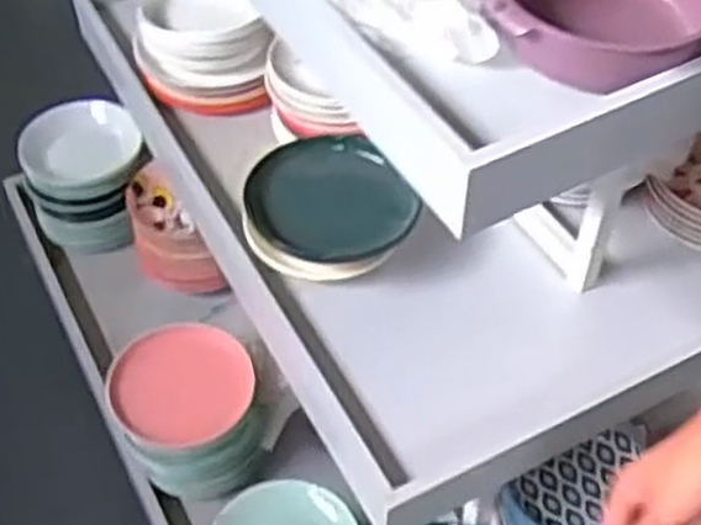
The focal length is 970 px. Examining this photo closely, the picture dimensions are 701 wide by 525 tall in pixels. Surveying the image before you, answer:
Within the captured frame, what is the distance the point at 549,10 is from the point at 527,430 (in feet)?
1.42

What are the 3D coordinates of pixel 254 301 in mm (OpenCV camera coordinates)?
(-110, 45, 1128)

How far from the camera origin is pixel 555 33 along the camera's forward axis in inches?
31.72

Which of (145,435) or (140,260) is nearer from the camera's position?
(145,435)

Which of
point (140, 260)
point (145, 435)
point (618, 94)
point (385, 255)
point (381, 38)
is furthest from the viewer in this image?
point (140, 260)

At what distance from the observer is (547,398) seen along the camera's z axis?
1046mm

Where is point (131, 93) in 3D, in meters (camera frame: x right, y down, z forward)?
(-0.308, -0.239, 1.381)

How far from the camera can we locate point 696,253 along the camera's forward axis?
47.54 inches

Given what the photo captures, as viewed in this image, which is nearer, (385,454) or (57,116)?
(385,454)

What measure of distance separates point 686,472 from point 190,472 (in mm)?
879

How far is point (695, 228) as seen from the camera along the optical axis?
118.5 centimetres

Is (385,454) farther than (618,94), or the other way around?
(385,454)

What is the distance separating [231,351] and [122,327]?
0.952 feet

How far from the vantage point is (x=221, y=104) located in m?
1.37

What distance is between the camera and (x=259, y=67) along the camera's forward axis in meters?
1.35

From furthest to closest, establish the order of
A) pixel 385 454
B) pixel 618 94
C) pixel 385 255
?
pixel 385 255 → pixel 385 454 → pixel 618 94

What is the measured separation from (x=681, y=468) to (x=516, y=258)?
578 mm

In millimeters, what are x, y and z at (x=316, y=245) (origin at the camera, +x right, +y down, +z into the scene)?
(-40, -20, 1150)

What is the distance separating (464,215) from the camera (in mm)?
786

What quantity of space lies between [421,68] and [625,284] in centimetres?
45.0

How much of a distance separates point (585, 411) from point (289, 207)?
0.42m

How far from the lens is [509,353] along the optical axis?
1.11 m

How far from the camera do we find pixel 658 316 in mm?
1142
